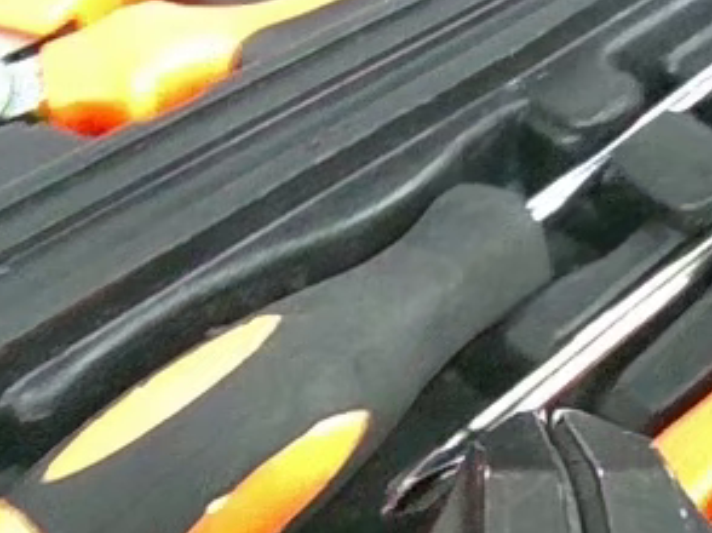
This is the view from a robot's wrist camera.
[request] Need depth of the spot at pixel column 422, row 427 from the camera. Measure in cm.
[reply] About 12.0 cm.
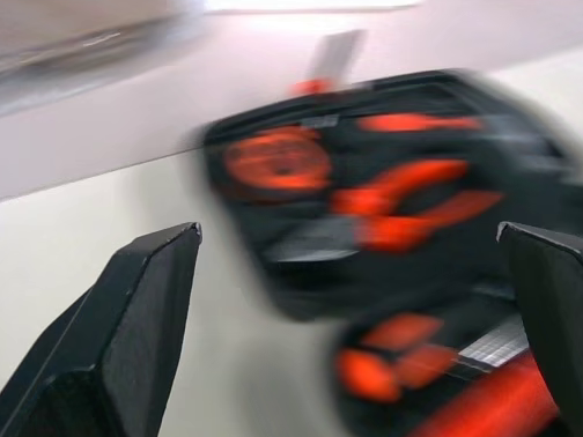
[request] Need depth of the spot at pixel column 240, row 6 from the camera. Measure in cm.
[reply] About 38.8 cm.
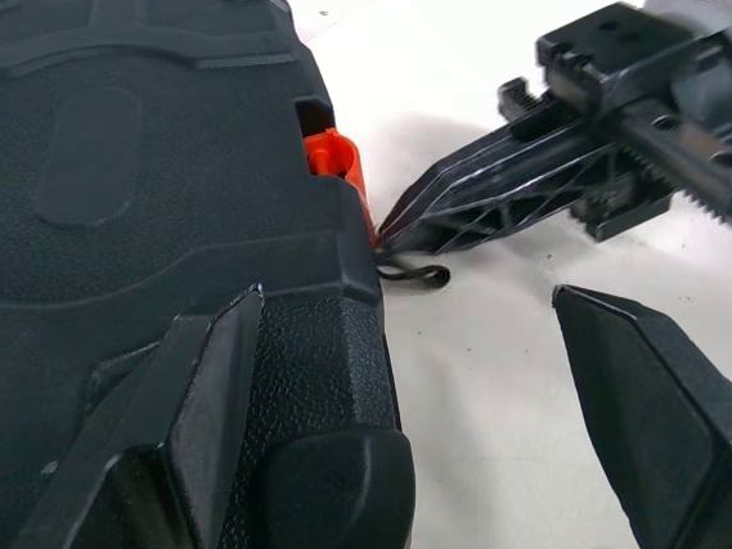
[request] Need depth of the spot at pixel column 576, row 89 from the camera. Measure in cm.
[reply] About 14.1 cm.
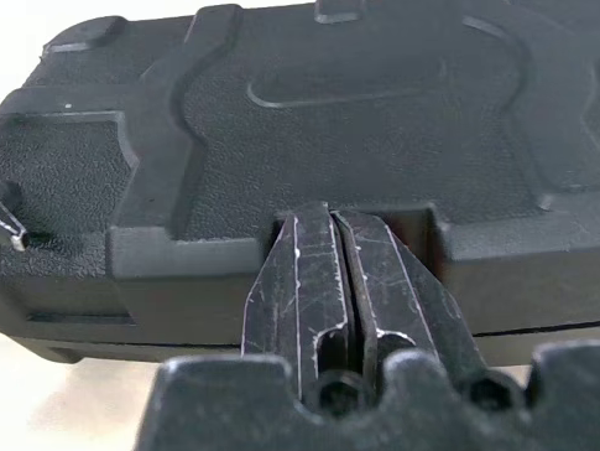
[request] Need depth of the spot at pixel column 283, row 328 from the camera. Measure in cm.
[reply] About 6.5 cm.
